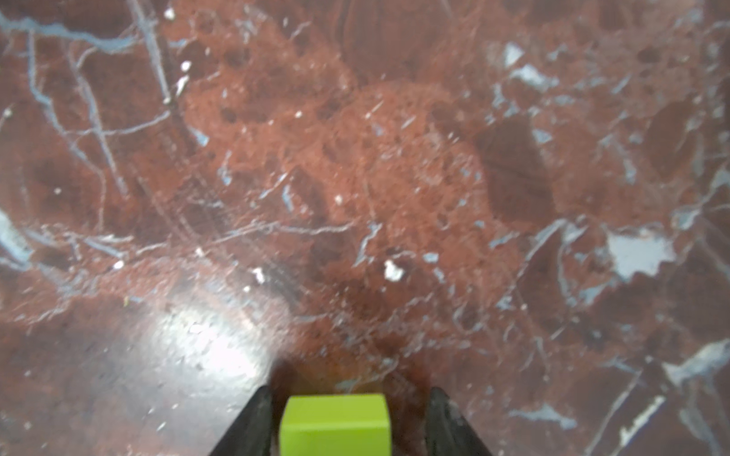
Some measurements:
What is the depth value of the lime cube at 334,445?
Roughly 8.1 cm.
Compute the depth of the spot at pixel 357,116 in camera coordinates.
Looks like 9.5 cm.
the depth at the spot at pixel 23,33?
8.8 cm from the camera.
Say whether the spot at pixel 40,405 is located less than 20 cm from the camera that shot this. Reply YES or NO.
YES.
